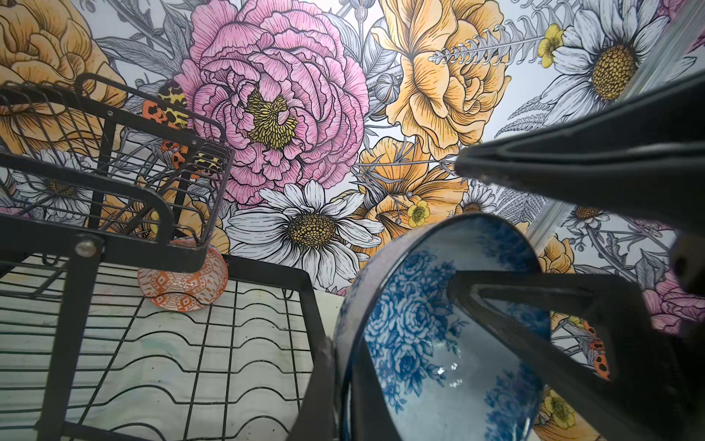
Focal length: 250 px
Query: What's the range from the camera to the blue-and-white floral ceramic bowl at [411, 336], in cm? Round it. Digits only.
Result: 13
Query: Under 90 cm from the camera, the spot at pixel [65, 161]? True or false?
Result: true
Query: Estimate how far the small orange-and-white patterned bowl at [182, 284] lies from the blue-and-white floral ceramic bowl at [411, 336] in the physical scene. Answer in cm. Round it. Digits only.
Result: 38
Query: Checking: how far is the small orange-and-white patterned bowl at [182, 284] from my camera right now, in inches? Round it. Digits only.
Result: 15
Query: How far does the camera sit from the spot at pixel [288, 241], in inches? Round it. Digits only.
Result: 22
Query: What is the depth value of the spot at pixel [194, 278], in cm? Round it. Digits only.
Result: 39
